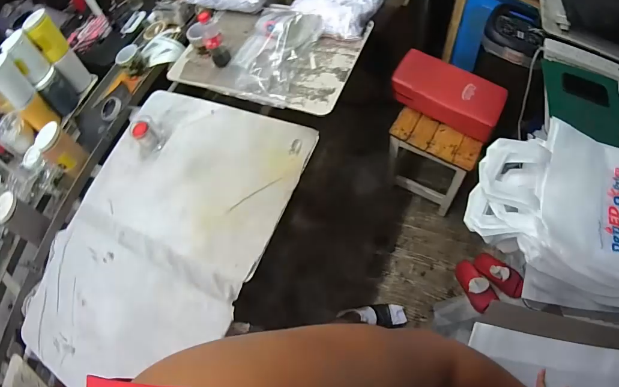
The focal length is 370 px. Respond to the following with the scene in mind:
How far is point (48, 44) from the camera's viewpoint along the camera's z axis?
893 mm

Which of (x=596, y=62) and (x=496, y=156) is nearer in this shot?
(x=496, y=156)

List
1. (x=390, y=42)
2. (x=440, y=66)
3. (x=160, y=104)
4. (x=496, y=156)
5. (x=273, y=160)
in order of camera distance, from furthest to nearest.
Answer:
(x=390, y=42) > (x=440, y=66) > (x=160, y=104) > (x=273, y=160) > (x=496, y=156)

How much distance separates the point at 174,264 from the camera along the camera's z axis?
787mm

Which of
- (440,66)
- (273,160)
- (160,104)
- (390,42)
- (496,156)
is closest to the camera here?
(496,156)

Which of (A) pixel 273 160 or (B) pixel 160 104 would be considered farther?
(B) pixel 160 104

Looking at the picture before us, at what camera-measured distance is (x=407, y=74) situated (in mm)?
1220

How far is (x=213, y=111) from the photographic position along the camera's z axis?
971mm

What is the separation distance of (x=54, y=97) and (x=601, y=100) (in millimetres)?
1724

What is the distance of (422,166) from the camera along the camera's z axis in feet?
5.480

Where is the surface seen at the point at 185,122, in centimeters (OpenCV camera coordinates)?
(-33.8, -19.2, 96.2)

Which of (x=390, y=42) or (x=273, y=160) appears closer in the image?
(x=273, y=160)

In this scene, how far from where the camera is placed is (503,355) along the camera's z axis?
52.2cm

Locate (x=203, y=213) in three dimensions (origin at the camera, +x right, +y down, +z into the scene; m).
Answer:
(-0.245, 0.048, 0.839)

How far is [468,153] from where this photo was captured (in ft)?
3.804

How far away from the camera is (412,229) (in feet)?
5.054

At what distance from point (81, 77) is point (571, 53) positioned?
1632mm

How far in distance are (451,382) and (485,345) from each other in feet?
0.922

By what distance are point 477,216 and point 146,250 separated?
0.741 m

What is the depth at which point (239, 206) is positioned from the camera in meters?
0.838

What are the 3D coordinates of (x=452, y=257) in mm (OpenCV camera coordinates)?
(608, 276, 1487)

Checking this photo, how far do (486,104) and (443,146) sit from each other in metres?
0.213

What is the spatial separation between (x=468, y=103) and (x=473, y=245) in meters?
0.670
